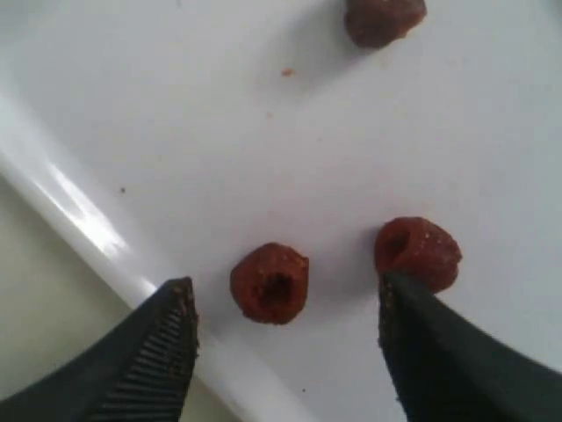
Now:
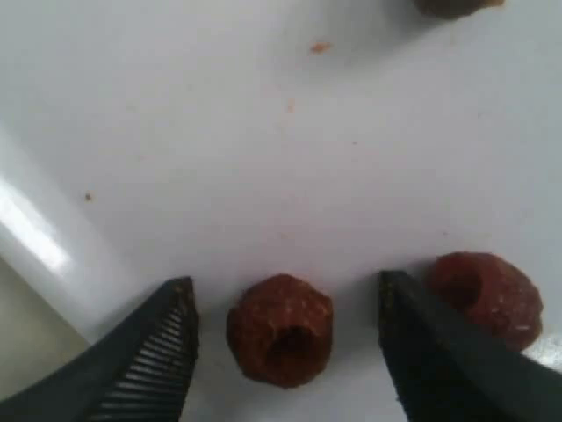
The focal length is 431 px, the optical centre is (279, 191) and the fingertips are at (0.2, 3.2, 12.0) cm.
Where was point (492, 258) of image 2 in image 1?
[421, 220]
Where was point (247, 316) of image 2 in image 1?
[244, 269]
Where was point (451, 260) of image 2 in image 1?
[393, 224]
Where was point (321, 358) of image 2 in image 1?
[301, 297]
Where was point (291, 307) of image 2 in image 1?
[276, 259]
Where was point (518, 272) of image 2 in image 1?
[440, 230]
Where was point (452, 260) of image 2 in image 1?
[394, 224]
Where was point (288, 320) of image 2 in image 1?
[274, 268]
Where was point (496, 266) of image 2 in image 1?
[421, 225]
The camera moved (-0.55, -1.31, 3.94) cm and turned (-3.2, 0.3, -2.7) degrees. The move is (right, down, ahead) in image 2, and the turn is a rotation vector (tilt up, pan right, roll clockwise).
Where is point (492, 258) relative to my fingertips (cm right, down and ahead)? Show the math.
In image 1: (421, 220)
Lens distortion: small
Corrected for the turn = (421, 220) rotated by (3.2, -0.3, 2.7) degrees = (417, 202)
Shift in x = 417 − 492 = -75 px
Pixels from centre = 417 − 279 = 138 px
Depth = (focal length × move right − pixels from centre × move ahead) ÷ shift = (431 × (-0.55) − 138 × 3.94) ÷ (-75) = (-237.05 − 543.72) ÷ (-75) = -780.77 ÷ (-75) = 10.4 cm
Right of the camera = (x − centre x) × depth ÷ focal length = (492 − 279) × 10.4 ÷ 431 = 5.1 cm
Down from the camera = (y − centre y) × depth ÷ focal length = (258 − 191) × 10.4 ÷ 431 = 1.6 cm
Offset = (right, down, depth) − fingertips = (5.1, 1.6, 10.4) − (0.2, 3.2, 12.0) = (4.9, -1.6, -1.6) cm
Between the fingers? no
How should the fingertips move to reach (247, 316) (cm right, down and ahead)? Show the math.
In image 1: (244, 269)
Lens distortion: small
Corrected for the turn = (244, 269) rotated by (3.2, -0.3, 2.7) degrees = (239, 243)
Shift in y = 243 − 316 = -73 px
Pixels from centre = 243 − 191 = 52 px
Depth = (focal length × move down − pixels from centre × move ahead) ÷ shift = (431 × (-1.31) − 52 × 3.94) ÷ (-73) = (-564.61 − 204.88) ÷ (-73) = -769.49 ÷ (-73) = 10.5 cm
Right of the camera = (x − centre x) × depth ÷ focal length = (247 − 279) × 10.5 ÷ 431 = -0.8 cm
Down from the camera = (y − centre y) × depth ÷ focal length = (316 − 191) × 10.5 ÷ 431 = 3.0 cm
Offset = (right, down, depth) − fingertips = (-0.8, 3.0, 10.5) − (0.2, 3.2, 12.0) = (-1.0, -0.2, -1.5) cm
Between the fingers? yes
